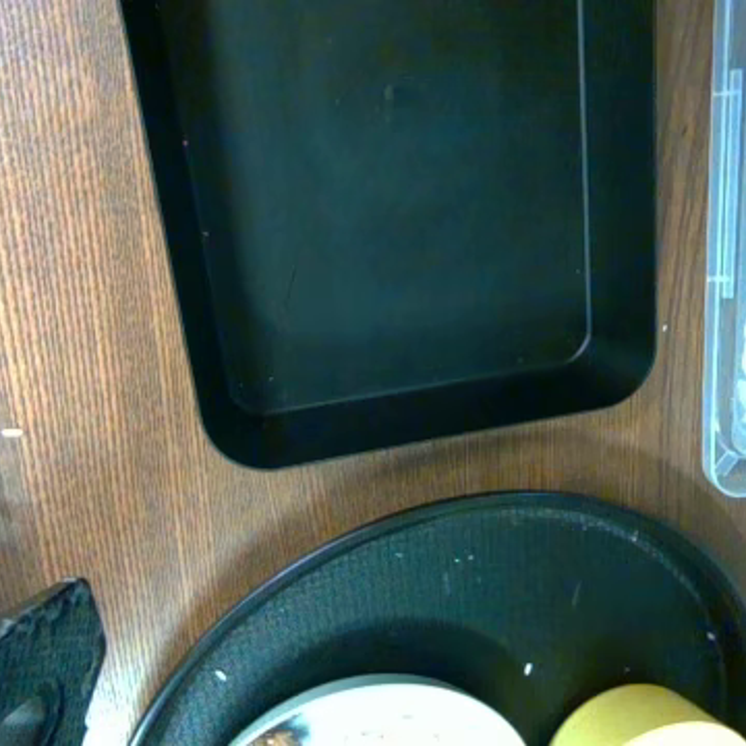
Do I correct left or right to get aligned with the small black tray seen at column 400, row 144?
Left, I think.
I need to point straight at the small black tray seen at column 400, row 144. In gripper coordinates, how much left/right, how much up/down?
Move the gripper 0.014 metres left and 0.036 metres up.
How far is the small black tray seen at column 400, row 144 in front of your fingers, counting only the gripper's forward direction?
About 0.222 metres along the axis.
